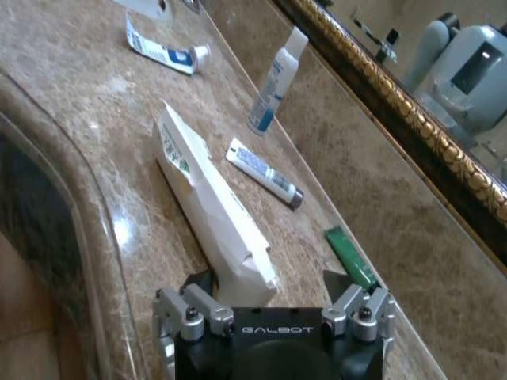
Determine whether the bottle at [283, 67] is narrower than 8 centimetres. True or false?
true

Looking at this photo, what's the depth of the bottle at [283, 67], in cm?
Maybe 40.4 centimetres.

